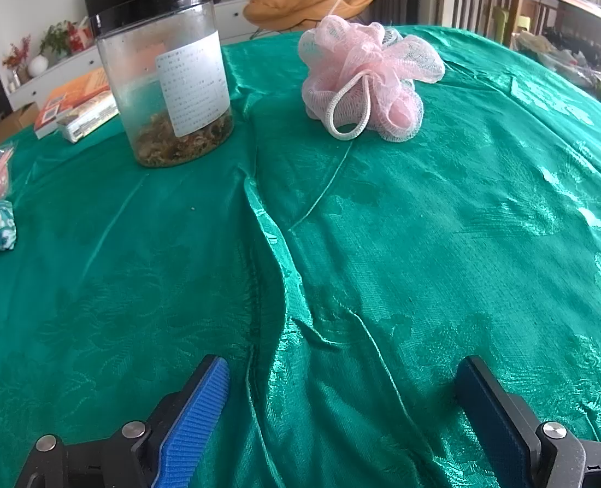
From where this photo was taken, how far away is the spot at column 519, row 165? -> About 0.188 m.
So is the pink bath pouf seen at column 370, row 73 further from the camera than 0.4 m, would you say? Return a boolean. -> False
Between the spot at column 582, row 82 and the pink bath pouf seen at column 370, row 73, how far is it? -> About 0.684 m.
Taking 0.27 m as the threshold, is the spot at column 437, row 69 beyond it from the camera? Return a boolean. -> False
